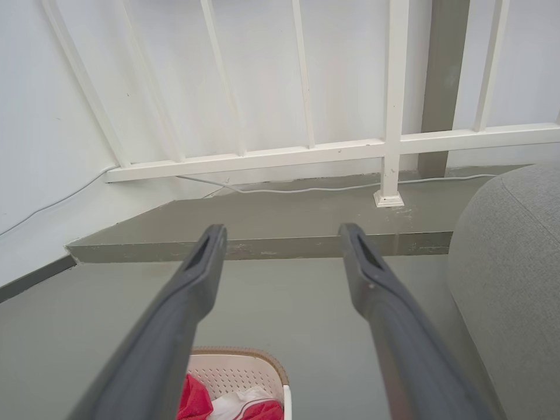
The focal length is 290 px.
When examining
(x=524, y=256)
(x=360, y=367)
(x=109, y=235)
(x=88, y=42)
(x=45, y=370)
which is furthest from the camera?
(x=109, y=235)

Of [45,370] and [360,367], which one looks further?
[45,370]

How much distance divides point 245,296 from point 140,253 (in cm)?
39.4

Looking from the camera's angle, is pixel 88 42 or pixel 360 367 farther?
pixel 88 42

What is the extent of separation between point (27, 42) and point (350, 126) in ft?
3.059

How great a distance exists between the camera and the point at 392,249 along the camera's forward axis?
0.744 meters

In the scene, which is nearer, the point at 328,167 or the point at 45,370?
the point at 45,370

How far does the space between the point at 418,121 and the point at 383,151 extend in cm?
31.5

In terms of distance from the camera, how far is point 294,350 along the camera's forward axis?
22.77 inches

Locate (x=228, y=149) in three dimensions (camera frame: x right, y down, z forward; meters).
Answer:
(-0.192, -0.229, 1.070)

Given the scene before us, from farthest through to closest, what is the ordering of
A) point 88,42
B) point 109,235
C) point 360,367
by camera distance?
point 109,235, point 88,42, point 360,367

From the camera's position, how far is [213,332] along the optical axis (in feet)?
2.106

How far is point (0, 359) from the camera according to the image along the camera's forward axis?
66.2 centimetres

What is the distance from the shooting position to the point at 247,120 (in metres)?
1.002

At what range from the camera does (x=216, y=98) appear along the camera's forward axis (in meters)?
0.971

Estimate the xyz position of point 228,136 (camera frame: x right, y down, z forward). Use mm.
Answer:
(-189, -270, 1041)

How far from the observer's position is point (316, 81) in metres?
0.907

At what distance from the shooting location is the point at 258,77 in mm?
920

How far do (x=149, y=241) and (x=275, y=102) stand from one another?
60.5 cm

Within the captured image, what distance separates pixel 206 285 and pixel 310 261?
71.7cm

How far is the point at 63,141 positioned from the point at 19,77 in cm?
18.6

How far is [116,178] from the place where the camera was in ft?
2.947

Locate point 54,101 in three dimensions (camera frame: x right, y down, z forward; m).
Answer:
(-0.622, -0.299, 0.753)
